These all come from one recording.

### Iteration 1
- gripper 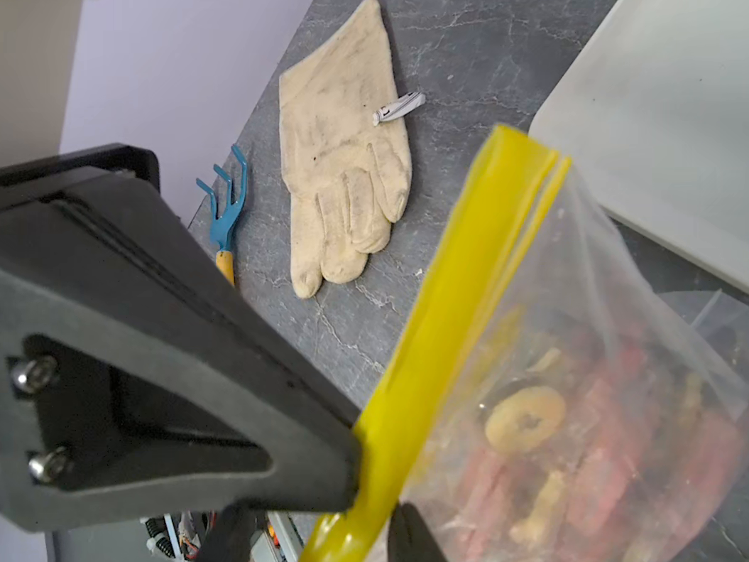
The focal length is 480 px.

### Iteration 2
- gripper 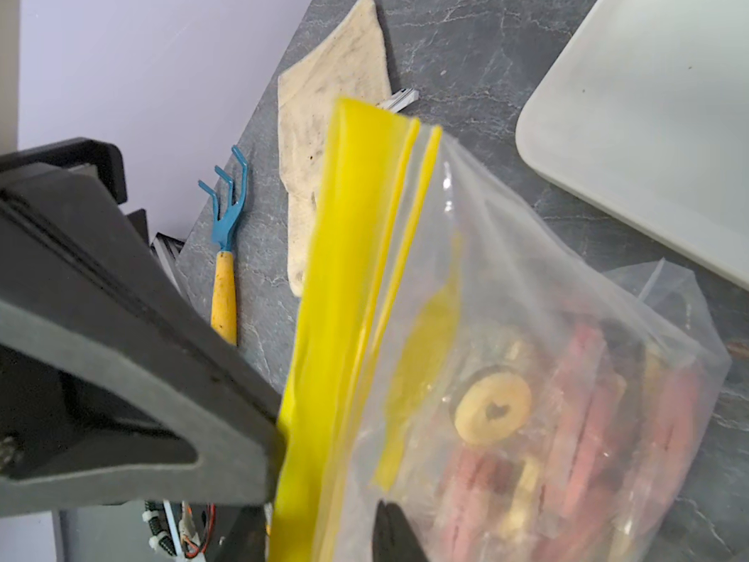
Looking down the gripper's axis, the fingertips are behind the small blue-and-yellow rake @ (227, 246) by 40 cm.

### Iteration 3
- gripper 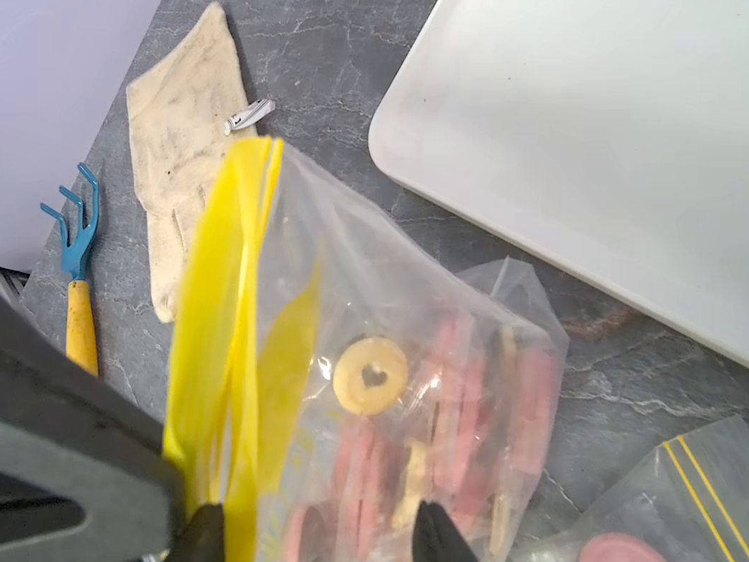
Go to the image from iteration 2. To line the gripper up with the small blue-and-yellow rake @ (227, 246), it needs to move 9 cm left.
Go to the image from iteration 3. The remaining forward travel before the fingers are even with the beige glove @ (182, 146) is 34 cm.
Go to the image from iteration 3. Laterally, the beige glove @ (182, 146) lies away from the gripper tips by 12 cm left.
